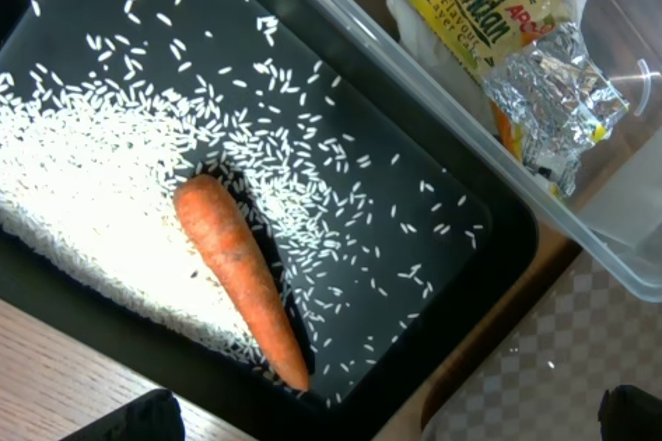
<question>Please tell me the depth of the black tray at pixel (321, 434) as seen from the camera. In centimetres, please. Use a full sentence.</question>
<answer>Looking through the camera, the black tray at pixel (321, 434) is about 27.7 centimetres away.</answer>
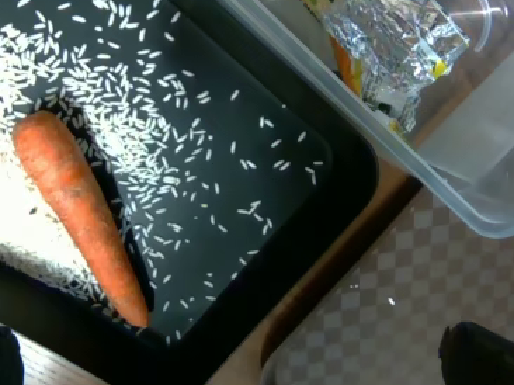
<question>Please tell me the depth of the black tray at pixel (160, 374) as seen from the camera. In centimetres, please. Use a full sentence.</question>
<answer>Looking through the camera, the black tray at pixel (160, 374) is about 27.6 centimetres away.</answer>
